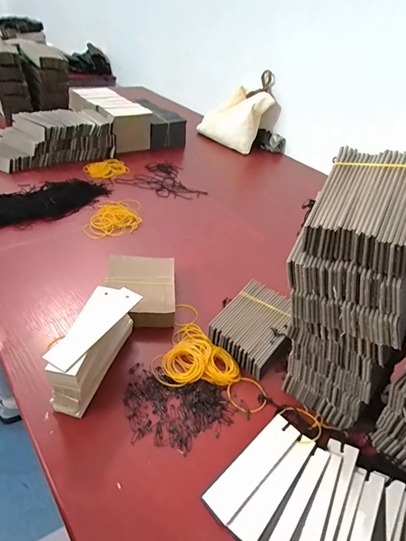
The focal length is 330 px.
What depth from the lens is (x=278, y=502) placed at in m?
0.32

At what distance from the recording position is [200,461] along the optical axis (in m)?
0.35

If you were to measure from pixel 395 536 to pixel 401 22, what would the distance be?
120.6 centimetres

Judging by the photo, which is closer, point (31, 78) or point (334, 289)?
point (334, 289)

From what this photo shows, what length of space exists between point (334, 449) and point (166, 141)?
0.89m

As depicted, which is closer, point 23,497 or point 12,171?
point 12,171

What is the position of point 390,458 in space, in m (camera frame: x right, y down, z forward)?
(0.212, 0.213, 0.372)

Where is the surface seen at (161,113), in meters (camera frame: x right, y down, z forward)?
(-0.124, -0.462, 0.967)

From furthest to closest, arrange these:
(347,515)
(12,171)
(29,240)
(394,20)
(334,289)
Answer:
(394,20)
(12,171)
(29,240)
(347,515)
(334,289)

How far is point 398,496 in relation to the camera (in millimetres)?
328

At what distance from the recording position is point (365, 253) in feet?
0.82

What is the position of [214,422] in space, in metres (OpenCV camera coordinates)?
(0.013, 0.179, 0.385)

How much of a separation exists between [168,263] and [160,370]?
175 mm

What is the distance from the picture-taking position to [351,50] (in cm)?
100.6

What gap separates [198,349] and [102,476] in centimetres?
18.2

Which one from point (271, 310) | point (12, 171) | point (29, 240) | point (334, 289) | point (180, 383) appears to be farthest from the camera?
point (12, 171)

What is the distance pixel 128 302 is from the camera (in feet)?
1.31

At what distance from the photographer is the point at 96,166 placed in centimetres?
83.1

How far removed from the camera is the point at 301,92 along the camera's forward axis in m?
1.08

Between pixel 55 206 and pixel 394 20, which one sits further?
pixel 394 20

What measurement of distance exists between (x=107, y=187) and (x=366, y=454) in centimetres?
68.9

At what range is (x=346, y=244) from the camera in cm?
25.8

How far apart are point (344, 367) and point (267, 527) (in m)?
0.17
